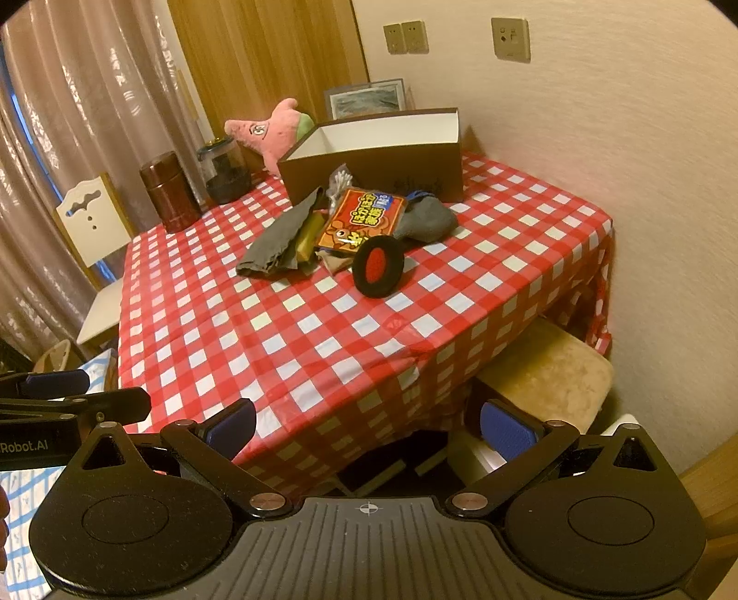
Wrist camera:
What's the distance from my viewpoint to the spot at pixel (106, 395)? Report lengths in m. About 0.132 m.
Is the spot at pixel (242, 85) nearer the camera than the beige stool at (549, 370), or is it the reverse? The beige stool at (549, 370).
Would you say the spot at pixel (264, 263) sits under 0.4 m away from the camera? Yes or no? No.
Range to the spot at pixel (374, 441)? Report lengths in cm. About 45.7 cm.
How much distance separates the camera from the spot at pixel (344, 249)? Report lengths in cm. About 48.4 cm.
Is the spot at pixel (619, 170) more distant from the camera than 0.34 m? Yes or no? Yes.
